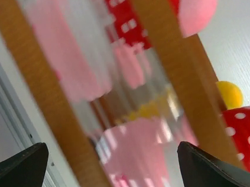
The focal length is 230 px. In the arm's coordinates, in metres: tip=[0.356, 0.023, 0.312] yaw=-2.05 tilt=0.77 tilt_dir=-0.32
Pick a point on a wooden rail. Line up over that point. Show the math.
Wooden rail: at (57, 118)
Going straight down, the gripper lands at: (114, 145)
Offset right in the image ≈ -0.037 m
Offset up in the image ≈ 0.018 m
Image right, in the arm's axes = (cos(yaw), sin(yaw)) = (cos(-2.05), sin(-2.05)) = (-0.461, -0.887)
Image up, in the arm's axes = (-sin(yaw), cos(yaw)) = (0.887, -0.461)
Move = offset right · image right + offset up · image up = -0.037 · (-0.461, -0.887) + 0.018 · (0.887, -0.461) = (0.033, 0.025) m
New position = tip + move = (0.356, 0.023) + (0.033, 0.025) = (0.389, 0.048) m
Length of the move = √(0.033² + 0.025²) = 0.041 m
Lined up already (within 0.02 m)? 0.041 ≥ 0.02, so no
